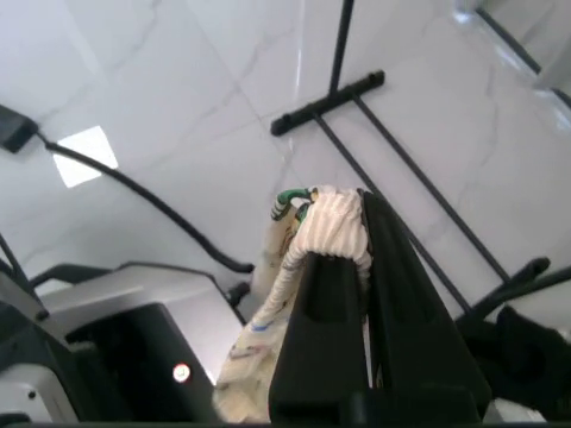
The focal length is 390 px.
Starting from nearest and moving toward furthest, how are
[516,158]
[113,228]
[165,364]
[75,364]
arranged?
[75,364]
[165,364]
[113,228]
[516,158]

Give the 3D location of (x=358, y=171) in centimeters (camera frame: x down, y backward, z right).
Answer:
(-11.8, -106.6, 20.7)

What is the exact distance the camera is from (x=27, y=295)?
439 millimetres

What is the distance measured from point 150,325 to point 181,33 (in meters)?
0.962

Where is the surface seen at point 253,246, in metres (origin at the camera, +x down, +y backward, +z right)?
(0.083, -0.978, -0.077)

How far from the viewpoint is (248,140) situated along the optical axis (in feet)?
3.611

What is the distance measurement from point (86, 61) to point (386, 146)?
36.29 inches

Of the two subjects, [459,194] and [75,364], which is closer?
[75,364]

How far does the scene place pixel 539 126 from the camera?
1149 mm

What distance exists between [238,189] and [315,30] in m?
0.641

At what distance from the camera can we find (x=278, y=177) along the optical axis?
1058 millimetres

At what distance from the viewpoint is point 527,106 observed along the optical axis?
3.864 ft

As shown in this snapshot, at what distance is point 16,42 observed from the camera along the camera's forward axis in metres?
1.201

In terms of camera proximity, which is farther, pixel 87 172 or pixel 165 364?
pixel 87 172

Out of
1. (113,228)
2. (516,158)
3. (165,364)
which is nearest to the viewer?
(165,364)

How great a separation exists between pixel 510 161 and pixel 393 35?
579 mm

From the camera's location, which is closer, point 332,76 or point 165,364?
point 165,364

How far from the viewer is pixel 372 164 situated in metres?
1.082

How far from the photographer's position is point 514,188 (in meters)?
1.064

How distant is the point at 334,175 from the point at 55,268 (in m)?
0.679

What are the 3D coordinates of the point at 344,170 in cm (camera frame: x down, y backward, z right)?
(-12.2, -107.3, 16.7)

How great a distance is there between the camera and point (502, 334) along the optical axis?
0.492 m

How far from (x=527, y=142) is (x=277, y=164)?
0.780 metres
